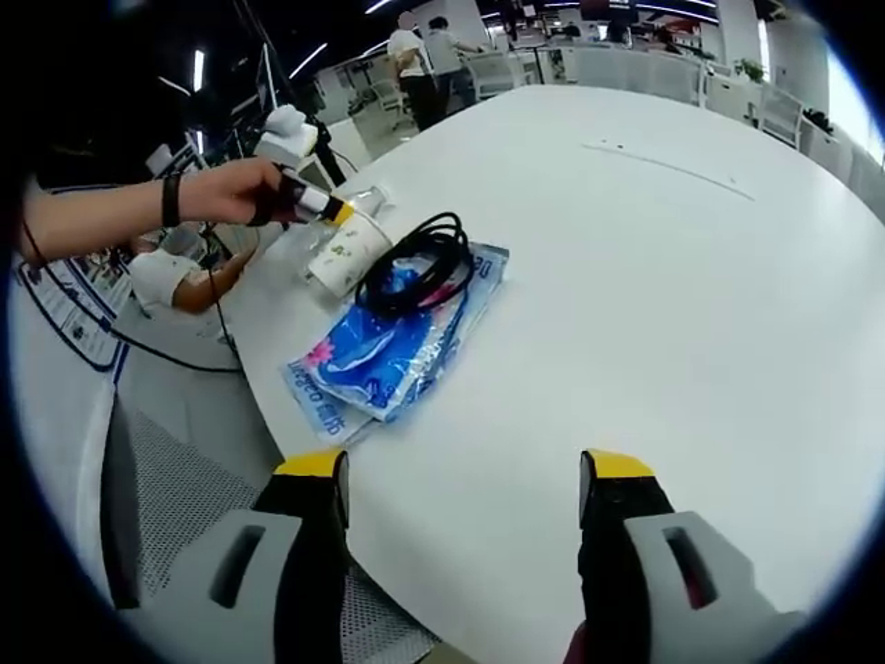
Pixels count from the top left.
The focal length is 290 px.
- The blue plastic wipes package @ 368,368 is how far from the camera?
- About 207 mm.
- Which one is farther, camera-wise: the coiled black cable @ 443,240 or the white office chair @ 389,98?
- The white office chair.
